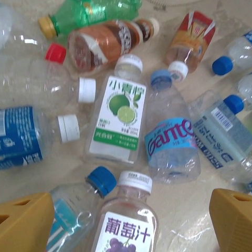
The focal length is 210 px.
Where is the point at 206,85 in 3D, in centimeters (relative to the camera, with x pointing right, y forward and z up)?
(14.2, 36.0, 7.1)

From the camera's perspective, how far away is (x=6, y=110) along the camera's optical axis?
0.678 feet

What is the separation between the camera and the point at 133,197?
0.737 ft

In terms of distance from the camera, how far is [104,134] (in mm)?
238

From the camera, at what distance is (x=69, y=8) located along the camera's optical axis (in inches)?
11.51

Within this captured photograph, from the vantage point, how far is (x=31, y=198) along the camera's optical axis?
8.4 centimetres

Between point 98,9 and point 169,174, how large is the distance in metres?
0.252

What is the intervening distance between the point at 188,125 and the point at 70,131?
135mm

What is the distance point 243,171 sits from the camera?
26.1cm

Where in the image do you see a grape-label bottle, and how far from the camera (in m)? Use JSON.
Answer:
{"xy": [126, 231], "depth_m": 0.203}

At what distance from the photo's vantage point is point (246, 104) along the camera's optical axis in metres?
0.321

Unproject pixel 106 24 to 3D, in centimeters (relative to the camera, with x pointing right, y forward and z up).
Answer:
(-2.7, 28.2, 14.2)

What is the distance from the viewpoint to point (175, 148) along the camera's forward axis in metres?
0.222

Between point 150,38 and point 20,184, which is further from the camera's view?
point 150,38

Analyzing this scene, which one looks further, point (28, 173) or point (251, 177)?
point (251, 177)

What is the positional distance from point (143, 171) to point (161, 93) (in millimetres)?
108

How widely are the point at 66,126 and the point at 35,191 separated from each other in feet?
0.277

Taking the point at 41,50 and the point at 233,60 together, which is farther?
the point at 233,60
